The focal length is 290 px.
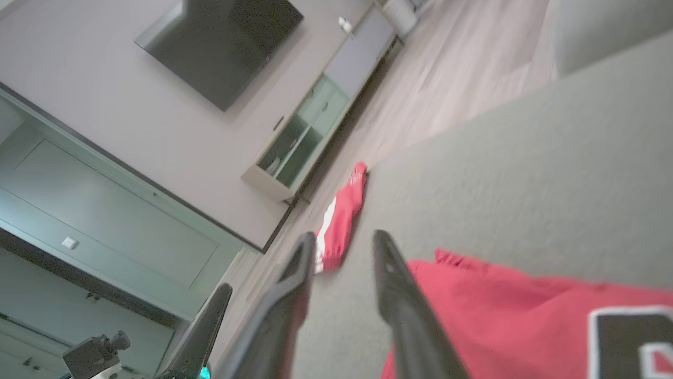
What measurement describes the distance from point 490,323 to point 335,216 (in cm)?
38.0

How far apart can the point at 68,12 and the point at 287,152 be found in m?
1.731

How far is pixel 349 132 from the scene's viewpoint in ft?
8.562

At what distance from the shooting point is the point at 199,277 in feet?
9.333

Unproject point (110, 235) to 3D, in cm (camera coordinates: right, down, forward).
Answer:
(-207.4, 41.7, 255.8)

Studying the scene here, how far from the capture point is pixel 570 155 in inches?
9.38

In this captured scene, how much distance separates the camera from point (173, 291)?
2720 millimetres

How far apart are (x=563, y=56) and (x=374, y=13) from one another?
2.761 m

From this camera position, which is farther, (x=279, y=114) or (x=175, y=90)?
(x=279, y=114)

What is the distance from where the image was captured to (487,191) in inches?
11.42

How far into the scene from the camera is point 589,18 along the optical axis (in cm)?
41.9

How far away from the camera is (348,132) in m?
2.610

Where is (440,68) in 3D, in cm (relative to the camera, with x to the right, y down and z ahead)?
(62.4, -72.8, 177.8)

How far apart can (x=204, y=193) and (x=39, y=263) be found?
1.904 meters

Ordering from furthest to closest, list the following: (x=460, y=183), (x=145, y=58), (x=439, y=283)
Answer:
(x=145, y=58) → (x=460, y=183) → (x=439, y=283)

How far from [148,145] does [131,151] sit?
0.115 meters

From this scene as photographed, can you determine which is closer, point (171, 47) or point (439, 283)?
point (439, 283)

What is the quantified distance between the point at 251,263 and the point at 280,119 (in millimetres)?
1291

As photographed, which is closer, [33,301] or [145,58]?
[145,58]

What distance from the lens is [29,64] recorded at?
1817 mm

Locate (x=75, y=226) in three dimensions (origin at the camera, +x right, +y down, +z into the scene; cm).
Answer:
(-230.7, 32.3, 245.1)

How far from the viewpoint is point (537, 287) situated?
160 mm

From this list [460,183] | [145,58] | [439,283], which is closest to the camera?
[439,283]
